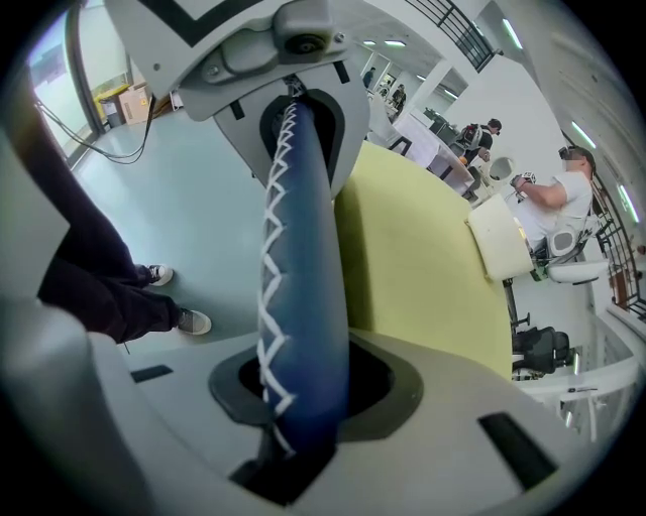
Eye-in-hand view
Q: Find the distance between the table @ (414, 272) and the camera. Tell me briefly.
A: Measured from the camera, the table @ (414, 272) is 18.5 centimeters away.
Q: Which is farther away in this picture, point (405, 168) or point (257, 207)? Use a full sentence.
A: Ranking point (405, 168) and point (257, 207) by depth, the farther comes out as point (257, 207).
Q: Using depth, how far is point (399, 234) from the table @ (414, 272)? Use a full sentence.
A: In the real scene, point (399, 234) and the table @ (414, 272) are separated by 5.8 centimeters, point to point.
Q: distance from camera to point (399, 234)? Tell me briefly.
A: Along the camera's viewing axis, point (399, 234) is 20.2 centimeters out.
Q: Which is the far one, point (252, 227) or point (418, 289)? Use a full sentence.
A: Out of point (252, 227) and point (418, 289), the one further from the camera is point (252, 227).
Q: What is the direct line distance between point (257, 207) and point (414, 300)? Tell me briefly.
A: The distance of point (257, 207) from point (414, 300) is about 109.6 centimeters.
